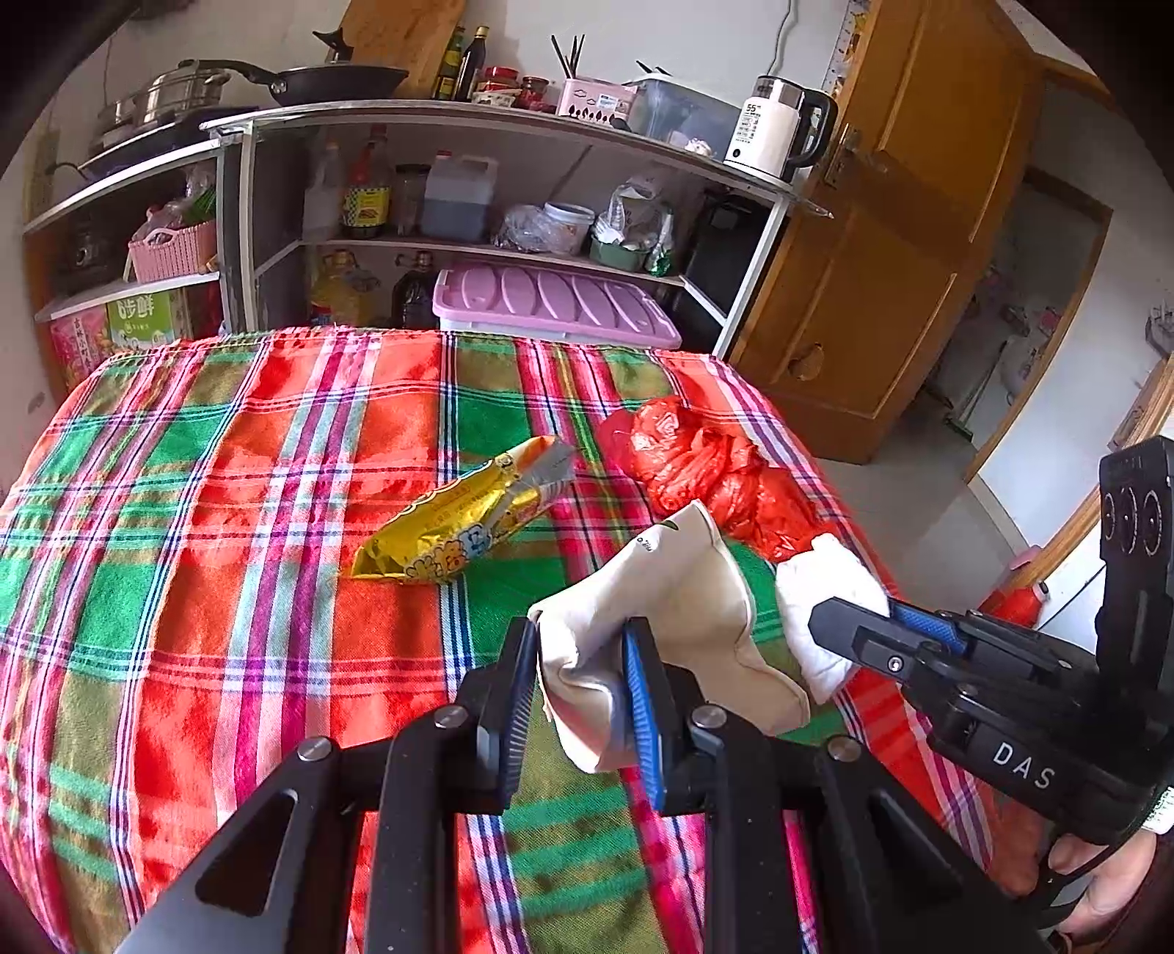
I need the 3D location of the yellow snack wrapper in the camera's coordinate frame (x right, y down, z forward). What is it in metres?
(-0.048, 0.004, 0.165)
